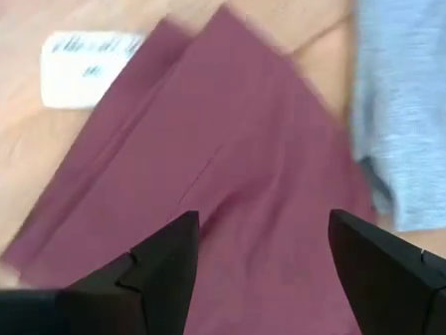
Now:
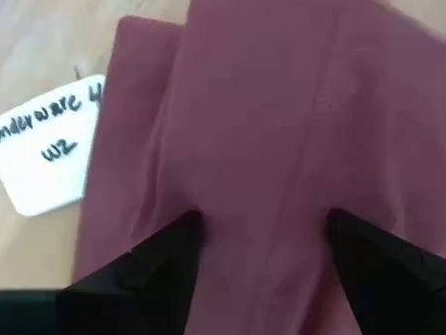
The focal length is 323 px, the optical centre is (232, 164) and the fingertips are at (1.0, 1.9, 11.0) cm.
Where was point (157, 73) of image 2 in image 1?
[171, 53]
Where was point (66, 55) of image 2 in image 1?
[121, 16]
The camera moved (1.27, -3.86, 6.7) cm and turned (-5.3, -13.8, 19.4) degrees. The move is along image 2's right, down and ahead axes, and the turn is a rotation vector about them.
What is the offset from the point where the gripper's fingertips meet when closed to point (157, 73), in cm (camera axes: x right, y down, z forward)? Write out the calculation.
Same point in image 1: (171, 53)
Lens distortion: small
Corrected for the turn = (171, 53) rotated by (5.3, 13.8, -19.4) degrees = (209, 37)
Parallax in x = 209 - 157 = 52 px
Pixels from centre = 209 - 232 = -23 px
Depth = (focal length * move right - pixels from centre * move ahead) / parallax = (323 * 1.27 - (-23) * 6.7) / 52 = (410.21 - (-154.1)) / 52 = 564.31 / 52 = 10.9 cm
Right of the camera = (x - centre x) * depth / focal length = (157 - 232) * 10.9 / 323 = -2.5 cm
Down from the camera = (y - centre y) * depth / focal length = (73 - 164) * 10.9 / 323 = -3.1 cm
From the fingertips = (right, down, depth) - fingertips = (-2.5, -3.1, 10.9) - (1.0, 1.9, 11.0) = (-3.5, -5.0, -0.1) cm
Between the fingers? no
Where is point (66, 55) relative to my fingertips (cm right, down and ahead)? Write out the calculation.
Same point in image 1: (121, 16)
Lens distortion: small
Corrected for the turn = (121, 16) rotated by (5.3, 13.8, -19.4) degrees = (153, 23)
Parallax in x = 153 - 66 = 87 px
Pixels from centre = 153 - 232 = -79 px
Depth = (focal length * move right - pixels from centre * move ahead) / parallax = (323 * 1.27 - (-79) * 6.7) / 87 = (410.21 - (-529.3)) / 87 = 939.51 / 87 = 10.8 cm
Right of the camera = (x - centre x) * depth / focal length = (66 - 232) * 10.8 / 323 = -5.6 cm
Down from the camera = (y - centre y) * depth / focal length = (55 - 164) * 10.8 / 323 = -3.6 cm
From the fingertips = (right, down, depth) - fingertips = (-5.6, -3.6, 10.8) - (1.0, 1.9, 11.0) = (-6.6, -5.5, -0.2) cm
Between the fingers? no
